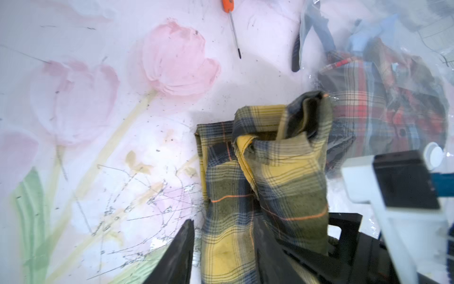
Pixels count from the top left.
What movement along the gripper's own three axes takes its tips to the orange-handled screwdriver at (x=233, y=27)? Right by 1 inch, up by 5 inches, forward by 10 inches.
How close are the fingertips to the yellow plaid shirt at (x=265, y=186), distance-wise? 3 inches.
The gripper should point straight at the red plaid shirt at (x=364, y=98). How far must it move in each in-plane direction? Right by 10 inches, up by 1 inch.
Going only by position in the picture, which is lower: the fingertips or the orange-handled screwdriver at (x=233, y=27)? In the picture, the fingertips appear lower than the orange-handled screwdriver at (x=233, y=27).
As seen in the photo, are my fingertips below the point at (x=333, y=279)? No.
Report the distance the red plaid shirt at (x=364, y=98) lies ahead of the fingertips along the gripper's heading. 8 inches.
